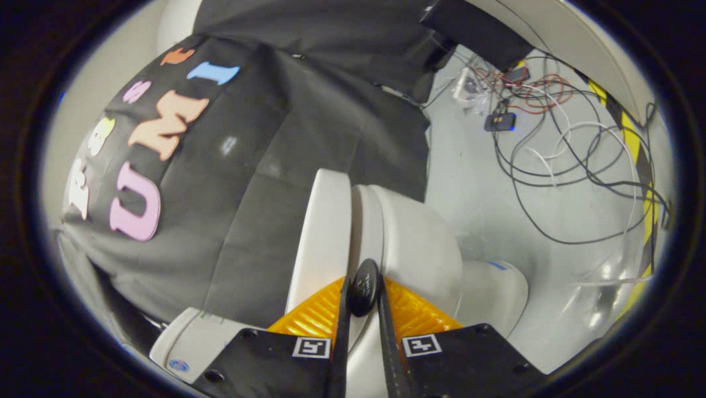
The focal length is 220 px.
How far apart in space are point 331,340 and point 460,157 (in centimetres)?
79.6

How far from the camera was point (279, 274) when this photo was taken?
25.52 inches

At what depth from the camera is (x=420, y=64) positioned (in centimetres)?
90.6

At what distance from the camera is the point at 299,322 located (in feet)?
0.291

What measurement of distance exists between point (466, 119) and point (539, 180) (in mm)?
465

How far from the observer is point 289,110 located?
0.822 meters

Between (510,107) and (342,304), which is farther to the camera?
(510,107)

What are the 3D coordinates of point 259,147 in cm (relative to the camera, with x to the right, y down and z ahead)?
(-35.7, -21.9, 74.5)

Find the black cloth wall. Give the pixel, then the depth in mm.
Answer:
[307, 82], 872 mm

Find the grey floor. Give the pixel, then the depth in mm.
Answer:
[485, 200], 547 mm

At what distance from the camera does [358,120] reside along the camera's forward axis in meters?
0.899

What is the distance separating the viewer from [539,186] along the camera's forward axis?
0.359m

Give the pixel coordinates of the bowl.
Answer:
(419, 246)

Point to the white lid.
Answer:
(324, 233)

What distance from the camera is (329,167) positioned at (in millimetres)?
812

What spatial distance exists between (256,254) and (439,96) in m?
1.167

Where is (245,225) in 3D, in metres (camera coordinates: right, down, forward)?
(-0.367, 0.101, 0.664)

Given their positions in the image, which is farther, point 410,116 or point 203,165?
point 410,116

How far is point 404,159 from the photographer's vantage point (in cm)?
91.1

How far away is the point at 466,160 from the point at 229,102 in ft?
3.208

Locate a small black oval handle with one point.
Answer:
[364,287]

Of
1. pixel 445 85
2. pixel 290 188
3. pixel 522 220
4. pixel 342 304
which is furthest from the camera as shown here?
pixel 445 85
